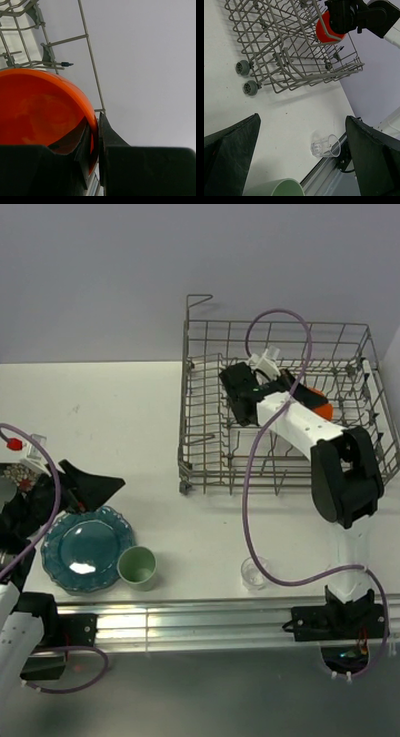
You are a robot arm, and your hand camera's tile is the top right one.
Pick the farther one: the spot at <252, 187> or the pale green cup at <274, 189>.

spot at <252, 187>

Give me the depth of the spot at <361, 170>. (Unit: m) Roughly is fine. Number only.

0.10

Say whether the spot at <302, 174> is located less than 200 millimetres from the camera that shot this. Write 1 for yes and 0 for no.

0

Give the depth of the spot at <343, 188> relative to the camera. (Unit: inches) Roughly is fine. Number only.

21

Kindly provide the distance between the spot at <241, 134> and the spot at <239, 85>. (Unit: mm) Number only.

287

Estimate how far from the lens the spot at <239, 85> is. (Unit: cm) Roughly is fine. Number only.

37

